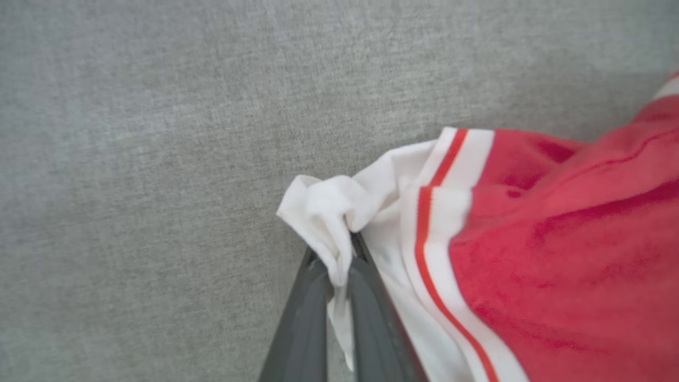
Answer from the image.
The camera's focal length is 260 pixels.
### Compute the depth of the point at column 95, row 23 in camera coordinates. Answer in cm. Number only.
8.9

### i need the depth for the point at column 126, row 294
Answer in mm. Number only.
95

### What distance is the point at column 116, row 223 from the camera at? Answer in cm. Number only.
9.2

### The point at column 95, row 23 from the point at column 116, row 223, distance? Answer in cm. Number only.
7.4

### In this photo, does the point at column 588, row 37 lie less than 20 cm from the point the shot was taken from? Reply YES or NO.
YES.

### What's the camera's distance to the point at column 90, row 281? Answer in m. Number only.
0.093

